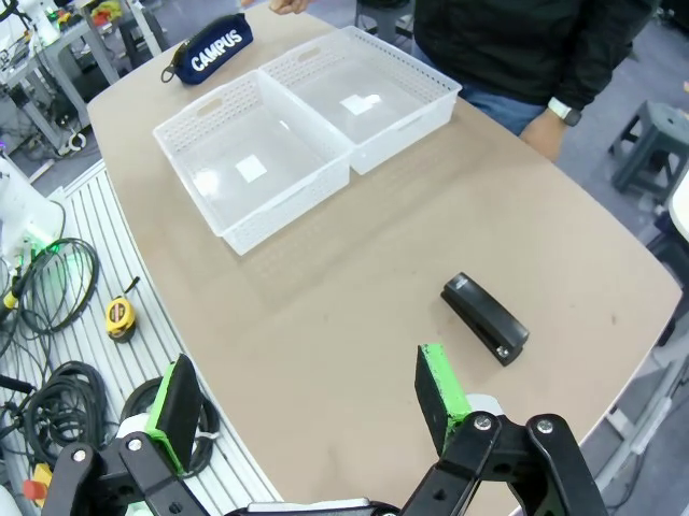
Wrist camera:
**Identify the one closer to the camera: the spot at (507, 471) or the spot at (405, 302).**
the spot at (507, 471)

**the depth at the spot at (388, 429)?**
40.4 centimeters

**Which is closer: the spot at (568, 410), the spot at (97, 484)?**
the spot at (97, 484)

**For the spot at (435, 339) and the spot at (53, 372), which is farther from the camera?**
the spot at (53, 372)

**how far the spot at (405, 302) from the spot at (53, 372)**
69.3 centimeters

**What distance is there between the spot at (435, 339) and the spot at (388, 429)?**
11.9 centimeters

